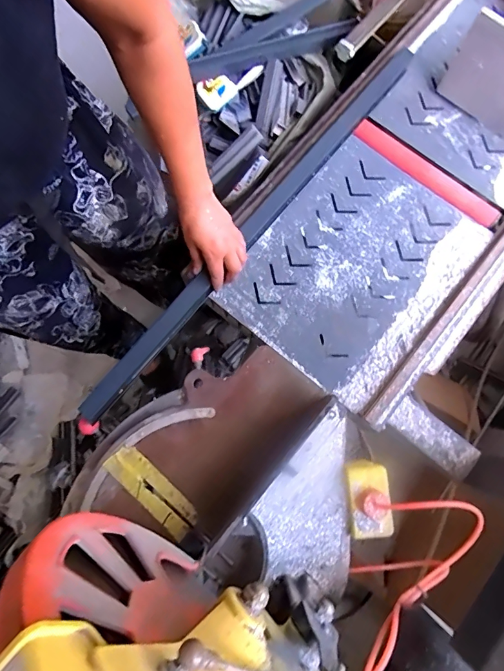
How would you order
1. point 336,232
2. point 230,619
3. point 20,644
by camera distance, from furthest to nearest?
point 336,232 > point 230,619 > point 20,644

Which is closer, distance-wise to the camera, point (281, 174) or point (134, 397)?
point (281, 174)

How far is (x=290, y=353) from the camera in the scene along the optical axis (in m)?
0.668

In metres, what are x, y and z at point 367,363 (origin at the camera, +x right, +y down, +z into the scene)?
(0.187, 0.045, 0.666)

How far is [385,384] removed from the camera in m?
0.654

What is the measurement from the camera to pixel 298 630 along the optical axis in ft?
1.476

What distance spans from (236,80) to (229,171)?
17.7 cm

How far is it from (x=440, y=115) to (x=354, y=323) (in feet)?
1.457

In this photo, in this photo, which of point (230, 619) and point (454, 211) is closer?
point (230, 619)

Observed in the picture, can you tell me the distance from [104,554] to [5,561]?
110.9 cm

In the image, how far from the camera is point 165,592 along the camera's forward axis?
356mm

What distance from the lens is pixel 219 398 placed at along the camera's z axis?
64.9 cm

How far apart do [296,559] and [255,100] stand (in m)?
0.857

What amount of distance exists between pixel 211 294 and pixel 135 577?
44.1 cm

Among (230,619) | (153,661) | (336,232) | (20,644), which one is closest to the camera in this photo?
(20,644)

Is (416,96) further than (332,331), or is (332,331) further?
(416,96)

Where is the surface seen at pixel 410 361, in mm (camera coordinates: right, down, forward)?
(251, 41, 653)

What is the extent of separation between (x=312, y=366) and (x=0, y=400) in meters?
1.138

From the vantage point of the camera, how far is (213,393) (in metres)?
0.652

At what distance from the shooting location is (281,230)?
0.713 meters

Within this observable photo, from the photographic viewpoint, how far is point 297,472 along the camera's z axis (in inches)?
23.94

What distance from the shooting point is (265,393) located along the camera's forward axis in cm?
65.1

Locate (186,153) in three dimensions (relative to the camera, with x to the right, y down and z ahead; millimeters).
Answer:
(-80, -223, 503)
